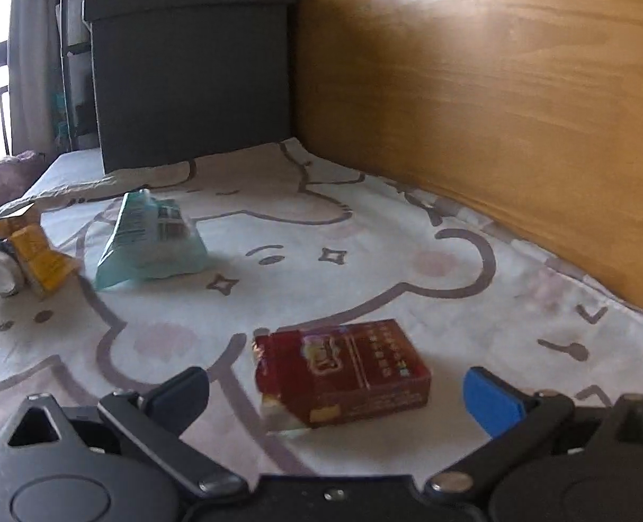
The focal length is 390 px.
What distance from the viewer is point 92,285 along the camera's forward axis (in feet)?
1.04

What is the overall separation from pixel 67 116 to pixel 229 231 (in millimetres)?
1124

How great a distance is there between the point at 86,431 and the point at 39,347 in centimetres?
22.4

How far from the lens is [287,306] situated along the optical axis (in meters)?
0.28

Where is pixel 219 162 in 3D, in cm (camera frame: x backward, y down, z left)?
(-63.6, -16.6, 17.3)

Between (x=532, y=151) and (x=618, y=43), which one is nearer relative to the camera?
(x=618, y=43)

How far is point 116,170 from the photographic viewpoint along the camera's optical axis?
58.5cm

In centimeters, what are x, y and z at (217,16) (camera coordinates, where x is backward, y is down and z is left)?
(-55.0, -40.6, 17.7)

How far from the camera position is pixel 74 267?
322 millimetres

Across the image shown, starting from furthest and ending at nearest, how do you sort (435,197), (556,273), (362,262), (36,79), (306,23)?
(36,79)
(306,23)
(435,197)
(362,262)
(556,273)

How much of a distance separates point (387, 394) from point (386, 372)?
0.01 meters

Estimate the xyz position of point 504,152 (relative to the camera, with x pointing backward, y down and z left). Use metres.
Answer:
(-0.326, -0.101, -0.167)

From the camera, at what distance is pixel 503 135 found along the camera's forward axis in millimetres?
321

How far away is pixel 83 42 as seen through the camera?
3.237ft

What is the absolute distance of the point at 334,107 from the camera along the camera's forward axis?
0.57m

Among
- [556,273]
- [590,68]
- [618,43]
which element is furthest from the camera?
[556,273]

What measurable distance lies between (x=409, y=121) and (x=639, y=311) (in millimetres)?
321

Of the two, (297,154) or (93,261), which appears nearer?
(93,261)

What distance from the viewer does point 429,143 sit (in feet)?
1.36

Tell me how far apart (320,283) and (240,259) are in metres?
0.09

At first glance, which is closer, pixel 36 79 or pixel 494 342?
pixel 494 342

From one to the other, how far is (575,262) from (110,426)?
334mm

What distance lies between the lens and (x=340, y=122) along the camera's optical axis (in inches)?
22.28
